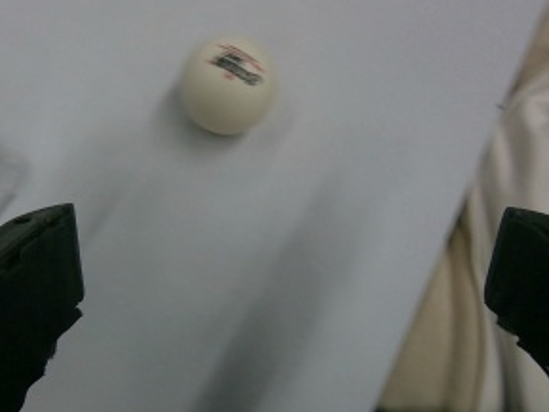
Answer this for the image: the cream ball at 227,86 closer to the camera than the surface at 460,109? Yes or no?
Yes
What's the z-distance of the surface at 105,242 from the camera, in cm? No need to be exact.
17 cm
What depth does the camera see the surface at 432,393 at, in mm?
245 mm
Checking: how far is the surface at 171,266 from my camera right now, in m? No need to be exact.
0.17 m
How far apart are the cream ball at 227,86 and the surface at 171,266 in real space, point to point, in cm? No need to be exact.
8 cm
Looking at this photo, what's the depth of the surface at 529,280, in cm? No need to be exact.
8 cm
